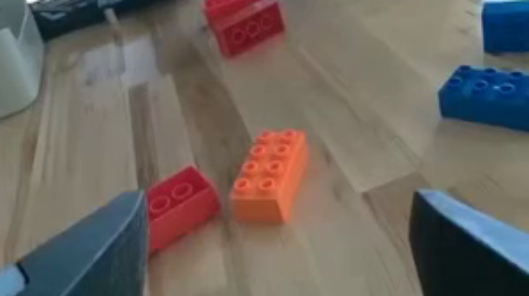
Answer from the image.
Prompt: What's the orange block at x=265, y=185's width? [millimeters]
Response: About 37 mm, judging by the image.

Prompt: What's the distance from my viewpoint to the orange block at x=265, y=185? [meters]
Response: Approximately 0.338 m.

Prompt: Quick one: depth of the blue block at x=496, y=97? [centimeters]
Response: Depth: 34.2 cm.

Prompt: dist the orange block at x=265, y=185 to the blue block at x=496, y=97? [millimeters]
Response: It's about 149 mm.

